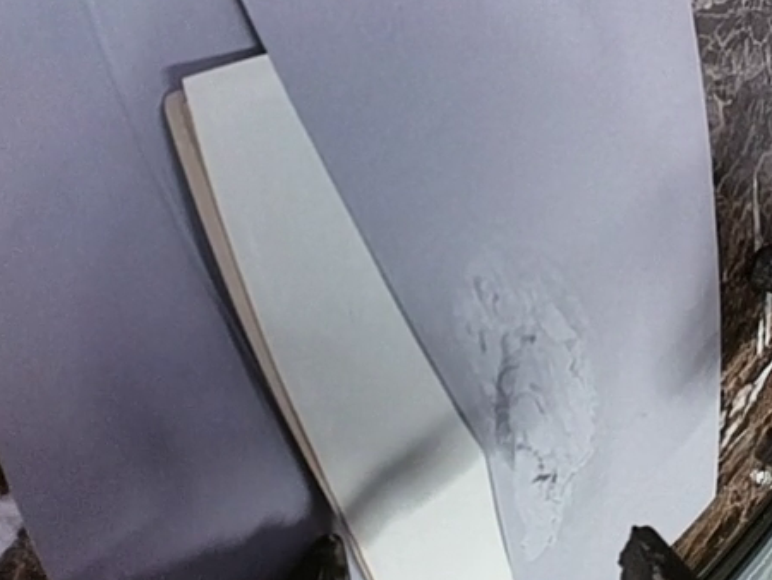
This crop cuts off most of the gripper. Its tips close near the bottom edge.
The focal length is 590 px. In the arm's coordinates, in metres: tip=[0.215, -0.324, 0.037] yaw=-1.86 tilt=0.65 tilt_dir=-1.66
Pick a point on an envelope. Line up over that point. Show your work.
Envelope: at (464, 4)
Going straight down, the gripper lands at: (425, 501)
Error right in the picture ≈ 0.013 m
Error up in the picture ≈ 0.089 m
Picture right, in the arm's axes = (cos(yaw), sin(yaw)) = (cos(-1.86), sin(-1.86)) = (-0.285, -0.958)
Picture up, in the arm's axes = (-sin(yaw), cos(yaw)) = (0.958, -0.285)
Move = error right × picture right + error up × picture up = 0.013 × (-0.285, -0.958) + 0.089 × (0.958, -0.285) = (0.082, -0.038) m
New position = tip + move = (0.215, -0.324) + (0.082, -0.038) = (0.297, -0.362) m
Length of the move = √(0.082² + (-0.038)²) = 0.090 m
Lined up before moving (within 0.02 m)? 0.090 ≥ 0.02, so no
